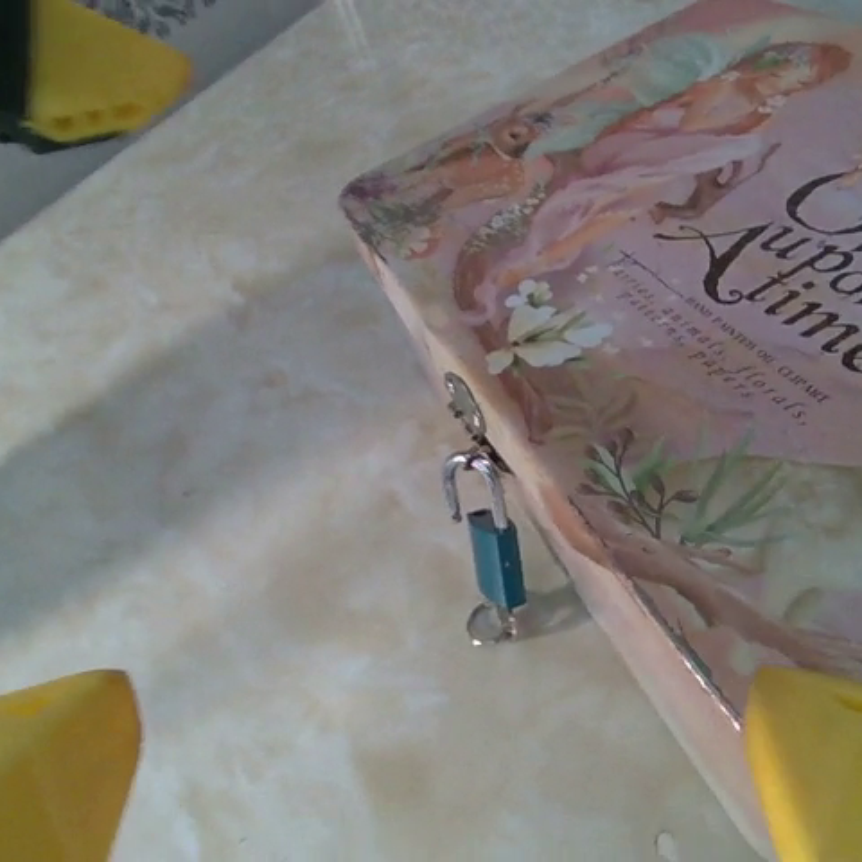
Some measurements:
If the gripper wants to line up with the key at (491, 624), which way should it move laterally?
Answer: right
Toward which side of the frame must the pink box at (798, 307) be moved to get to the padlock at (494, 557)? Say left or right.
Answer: left
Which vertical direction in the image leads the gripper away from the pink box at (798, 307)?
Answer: down
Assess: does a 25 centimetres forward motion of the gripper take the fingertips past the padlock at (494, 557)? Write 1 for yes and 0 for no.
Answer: 1
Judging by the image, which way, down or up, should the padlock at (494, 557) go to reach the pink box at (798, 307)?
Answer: up
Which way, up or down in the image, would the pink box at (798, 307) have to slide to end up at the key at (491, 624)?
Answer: down
